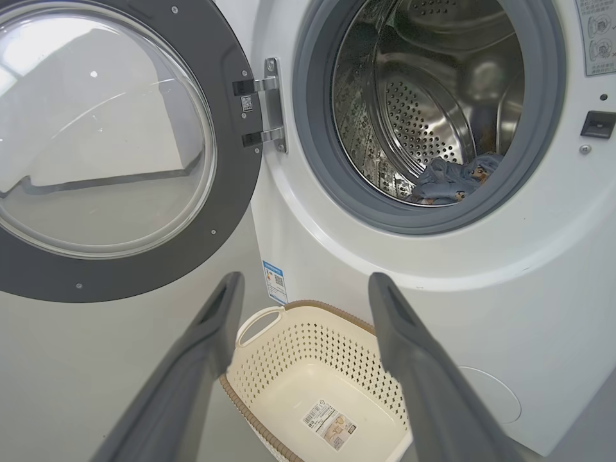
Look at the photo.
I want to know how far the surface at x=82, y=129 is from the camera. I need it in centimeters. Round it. 35 cm
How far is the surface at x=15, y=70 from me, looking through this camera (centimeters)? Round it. 29 cm
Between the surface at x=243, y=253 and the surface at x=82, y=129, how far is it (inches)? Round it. 25 in
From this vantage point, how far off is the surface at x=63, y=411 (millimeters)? 544 mm
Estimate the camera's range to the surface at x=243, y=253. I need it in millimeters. 955 mm
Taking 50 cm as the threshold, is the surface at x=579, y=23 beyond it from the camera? nope
